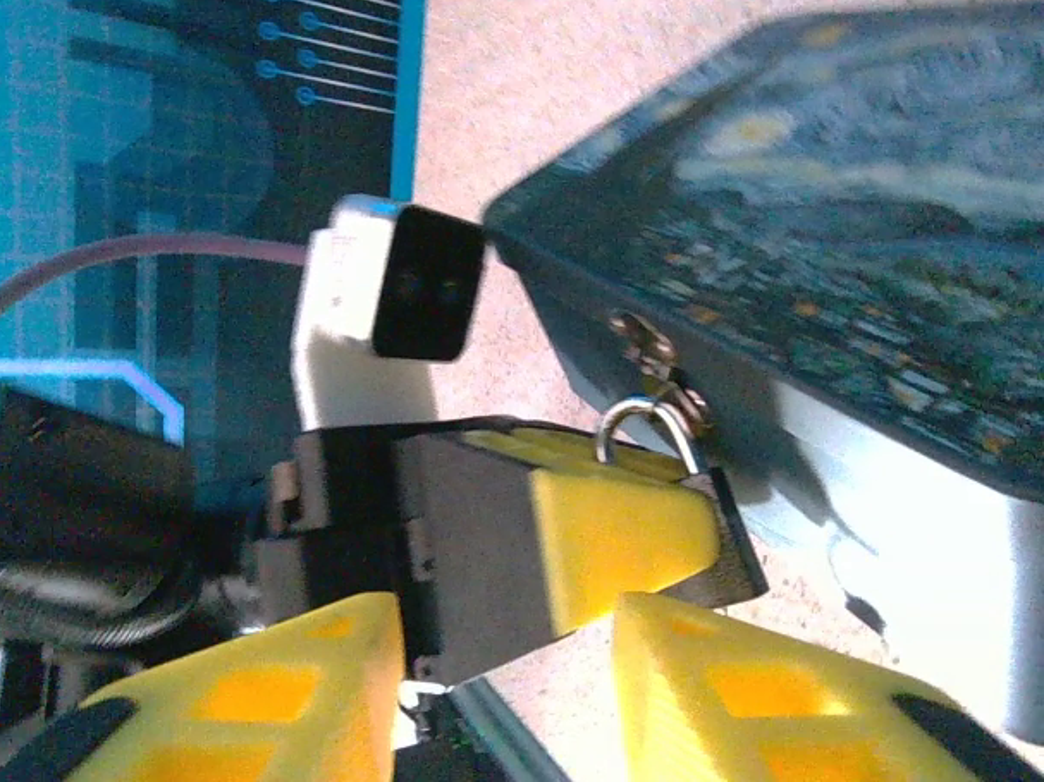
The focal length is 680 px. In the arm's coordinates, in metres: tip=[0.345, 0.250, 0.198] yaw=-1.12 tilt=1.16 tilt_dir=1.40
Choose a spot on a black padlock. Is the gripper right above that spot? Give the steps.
Black padlock: at (738, 552)
Where the gripper would land: (851, 573)
Error right in the picture ≈ -0.018 m
Error up in the picture ≈ 0.002 m
Picture right, in the arm's axes = (cos(yaw), sin(yaw)) = (cos(-1.12), sin(-1.12)) = (0.436, -0.900)
Picture up, in the arm's axes = (-sin(yaw), cos(yaw)) = (0.900, 0.436)
Move = error right × picture right + error up × picture up = -0.018 × (0.436, -0.900) + 0.002 × (0.900, 0.436) = (-0.006, 0.017) m
New position = tip + move = (0.345, 0.250) + (-0.006, 0.017) = (0.339, 0.267) m
Length of the move = √((-0.006)² + 0.017²) = 0.018 m
Lined up (within 0.02 m)? 0.018 < 0.02, so yes
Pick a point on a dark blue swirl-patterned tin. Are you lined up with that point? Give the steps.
Dark blue swirl-patterned tin: at (838, 198)
Where the gripper would land: (851, 573)
Error right in the picture ≈ 0.000 m
Error up in the picture ≈ 0.074 m
Picture right, in the arm's axes = (cos(yaw), sin(yaw)) = (cos(-1.12), sin(-1.12)) = (0.436, -0.900)
Picture up, in the arm's axes = (-sin(yaw), cos(yaw)) = (0.900, 0.436)
Move = error right × picture right + error up × picture up = 0.000 × (0.436, -0.900) + 0.074 × (0.900, 0.436) = (0.067, 0.032) m
New position = tip + move = (0.345, 0.250) + (0.067, 0.032) = (0.412, 0.282) m
Length of the move = √(0.067² + 0.032²) = 0.074 m
Lined up (within 0.02 m)? 0.074 ≥ 0.02, so no
